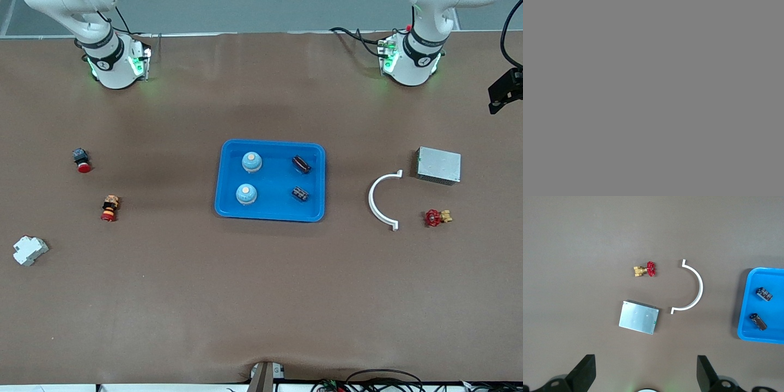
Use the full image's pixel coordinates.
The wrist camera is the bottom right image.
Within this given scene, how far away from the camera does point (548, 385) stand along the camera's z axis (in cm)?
10.3

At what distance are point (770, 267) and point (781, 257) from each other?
4.7cm

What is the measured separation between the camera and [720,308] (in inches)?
24.63

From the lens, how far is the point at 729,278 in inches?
23.81

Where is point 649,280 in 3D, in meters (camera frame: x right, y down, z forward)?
(-0.014, -0.047, 0.631)

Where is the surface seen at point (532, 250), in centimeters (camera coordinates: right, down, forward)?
(-45.0, -15.9, 64.8)

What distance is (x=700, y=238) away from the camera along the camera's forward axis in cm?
59.1

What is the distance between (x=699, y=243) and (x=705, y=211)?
0.345ft

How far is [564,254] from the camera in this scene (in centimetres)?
64.0

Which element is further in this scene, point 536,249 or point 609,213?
point 536,249

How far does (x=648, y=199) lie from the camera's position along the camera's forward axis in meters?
0.584

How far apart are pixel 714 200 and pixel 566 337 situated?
0.746 m

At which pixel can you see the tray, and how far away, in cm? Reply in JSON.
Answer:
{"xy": [748, 306], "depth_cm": 61.2}

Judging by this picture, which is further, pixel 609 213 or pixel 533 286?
pixel 533 286

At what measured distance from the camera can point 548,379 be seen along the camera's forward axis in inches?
29.20

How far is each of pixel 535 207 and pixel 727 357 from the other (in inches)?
35.29

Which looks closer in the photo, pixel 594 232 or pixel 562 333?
pixel 594 232

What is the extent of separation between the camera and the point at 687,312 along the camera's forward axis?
63.9 centimetres
